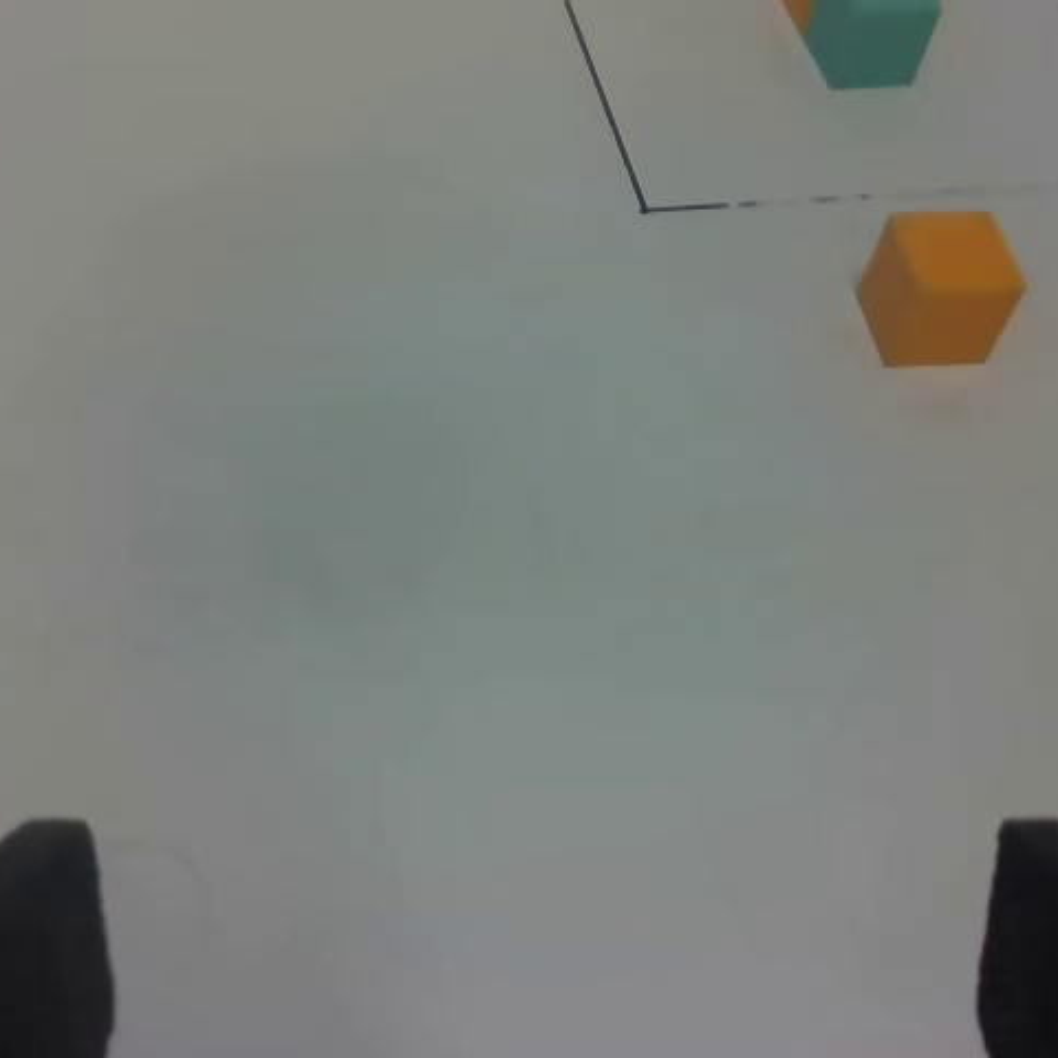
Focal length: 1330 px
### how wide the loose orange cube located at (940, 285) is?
~0.059 m.

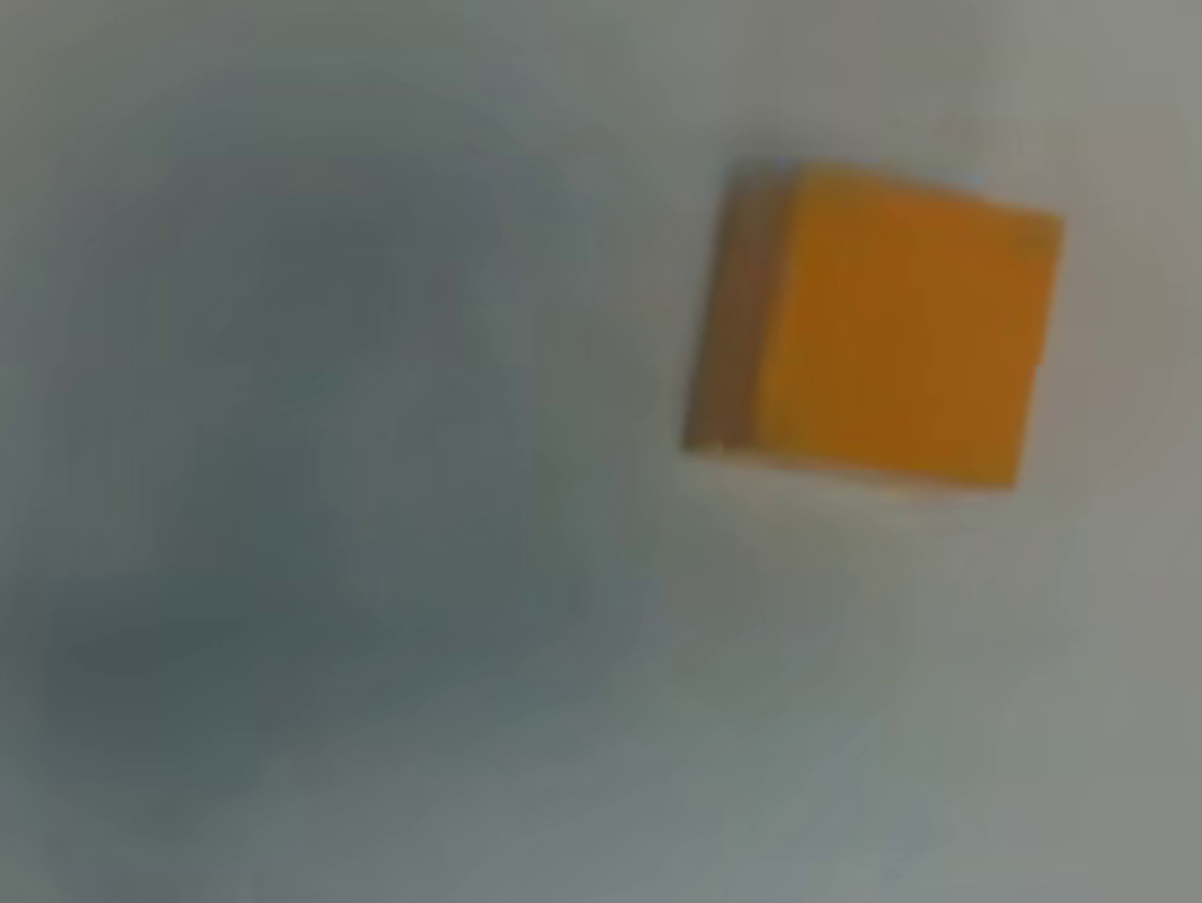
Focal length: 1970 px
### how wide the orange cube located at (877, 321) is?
~0.054 m.

